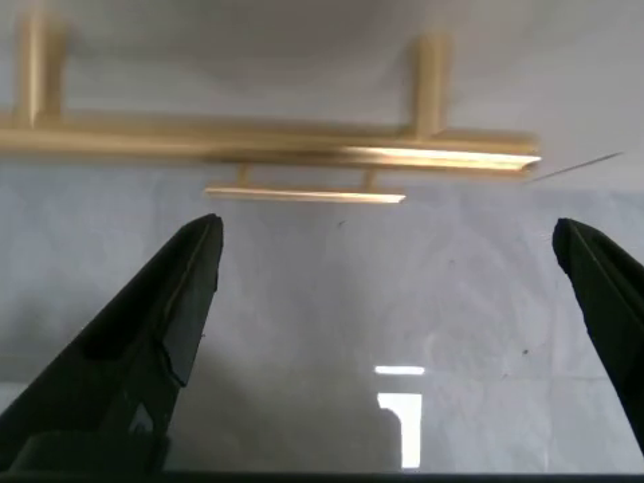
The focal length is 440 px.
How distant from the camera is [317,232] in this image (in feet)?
1.76

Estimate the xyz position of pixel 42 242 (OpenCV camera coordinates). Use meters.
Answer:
(-0.336, 0.001, 0.559)

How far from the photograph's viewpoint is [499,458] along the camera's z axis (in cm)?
52.6

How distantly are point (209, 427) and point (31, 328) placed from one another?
247 millimetres

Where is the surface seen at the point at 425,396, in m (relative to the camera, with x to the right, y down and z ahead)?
(0.129, 0.192, 0.532)

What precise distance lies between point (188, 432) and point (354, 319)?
24.9 cm

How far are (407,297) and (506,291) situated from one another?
0.12m

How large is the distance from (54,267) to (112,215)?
0.10m

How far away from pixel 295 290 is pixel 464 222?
0.726 ft

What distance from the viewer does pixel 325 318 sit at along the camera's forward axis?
53.8cm

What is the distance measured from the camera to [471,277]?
1.717 feet

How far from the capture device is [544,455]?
522 millimetres

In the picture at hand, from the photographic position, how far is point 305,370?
1.782 feet

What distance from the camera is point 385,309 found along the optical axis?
53.3 centimetres

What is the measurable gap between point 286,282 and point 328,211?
0.328ft

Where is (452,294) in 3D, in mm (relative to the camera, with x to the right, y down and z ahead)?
(160, 65, 526)

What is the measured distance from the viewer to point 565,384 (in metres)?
0.52

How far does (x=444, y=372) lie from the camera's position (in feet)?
1.74
